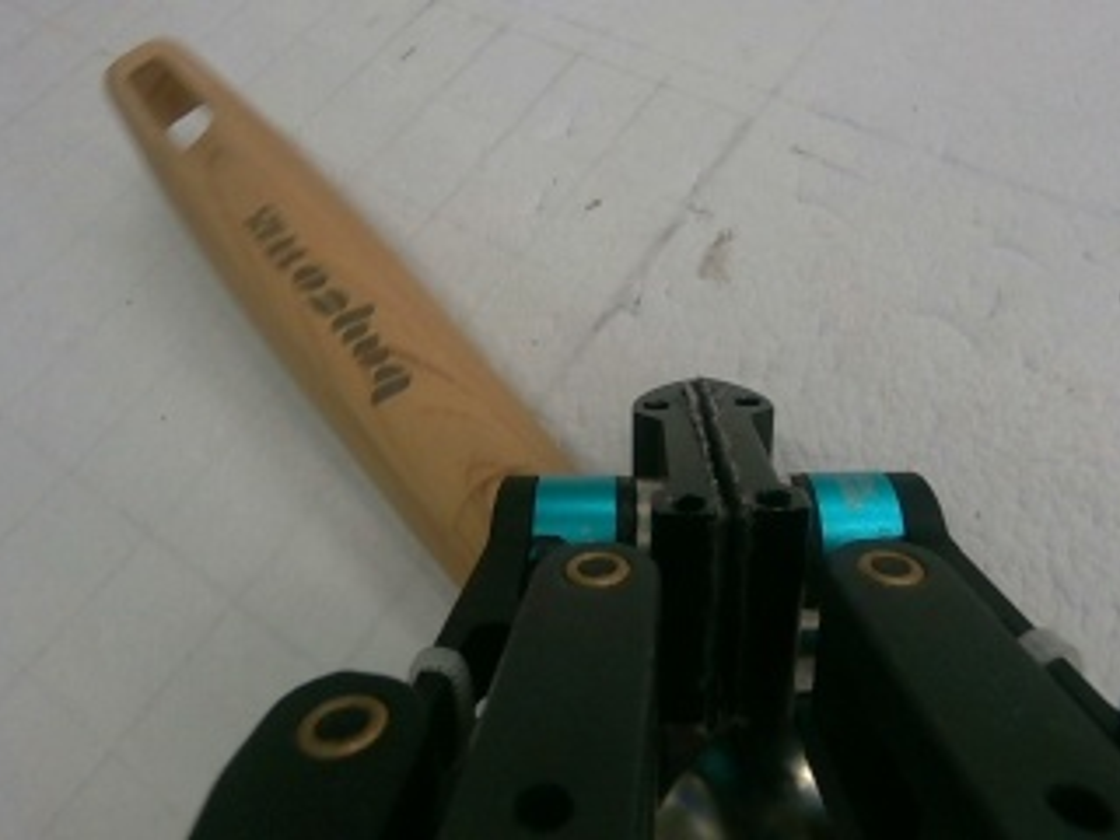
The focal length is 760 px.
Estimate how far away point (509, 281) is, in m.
0.13
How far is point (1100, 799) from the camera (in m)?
0.05
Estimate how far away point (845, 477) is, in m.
0.08
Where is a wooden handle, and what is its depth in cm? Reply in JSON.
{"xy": [439, 428], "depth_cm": 9.6}
